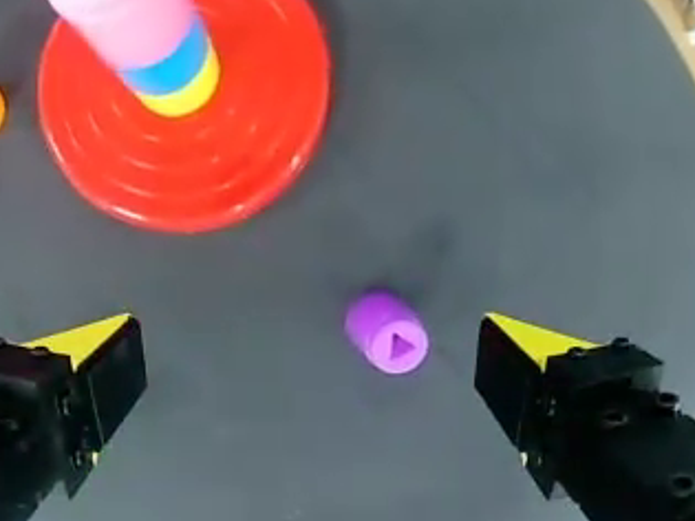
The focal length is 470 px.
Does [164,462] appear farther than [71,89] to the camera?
Yes

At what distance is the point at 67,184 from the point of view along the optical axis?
237 mm

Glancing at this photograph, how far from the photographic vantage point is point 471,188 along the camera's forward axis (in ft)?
0.94

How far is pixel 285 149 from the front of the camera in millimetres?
239

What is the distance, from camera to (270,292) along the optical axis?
0.27m

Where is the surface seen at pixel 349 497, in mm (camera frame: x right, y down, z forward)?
(3, 170, 301)

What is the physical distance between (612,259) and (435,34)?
0.699 ft

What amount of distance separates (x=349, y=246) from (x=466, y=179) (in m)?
0.09

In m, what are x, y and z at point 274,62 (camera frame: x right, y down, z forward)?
(-0.039, -0.104, 0.231)

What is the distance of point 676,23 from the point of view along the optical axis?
3.578 ft

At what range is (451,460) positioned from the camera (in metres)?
0.31

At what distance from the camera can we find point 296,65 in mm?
233

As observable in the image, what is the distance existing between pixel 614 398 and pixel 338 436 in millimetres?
242

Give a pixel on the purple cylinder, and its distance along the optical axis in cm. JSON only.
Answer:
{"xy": [391, 332], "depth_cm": 23.2}

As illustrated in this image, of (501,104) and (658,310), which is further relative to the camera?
(658,310)

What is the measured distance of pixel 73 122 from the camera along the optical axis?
21.4cm

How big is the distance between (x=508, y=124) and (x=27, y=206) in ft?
1.02

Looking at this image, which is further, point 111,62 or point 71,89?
point 71,89
